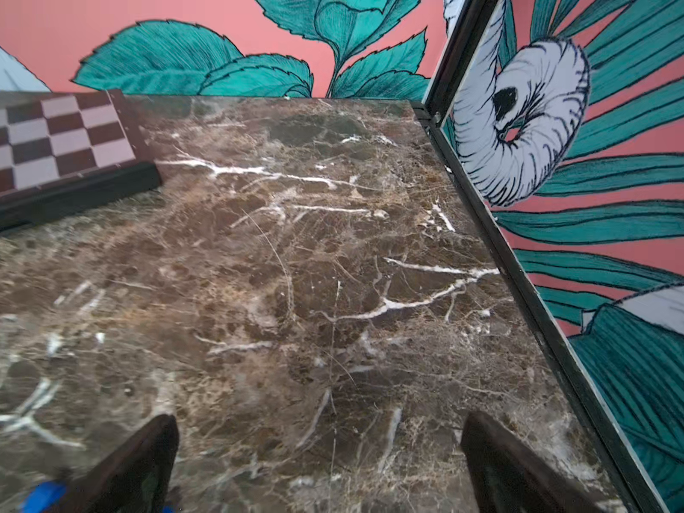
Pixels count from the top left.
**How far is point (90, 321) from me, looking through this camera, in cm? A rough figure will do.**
21 centimeters

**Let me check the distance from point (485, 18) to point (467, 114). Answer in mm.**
113 millimeters

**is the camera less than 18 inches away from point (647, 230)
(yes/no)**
yes

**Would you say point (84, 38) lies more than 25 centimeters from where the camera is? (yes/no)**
yes

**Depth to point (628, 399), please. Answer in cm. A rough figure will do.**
28 centimeters

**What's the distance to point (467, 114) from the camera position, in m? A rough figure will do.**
0.48 meters

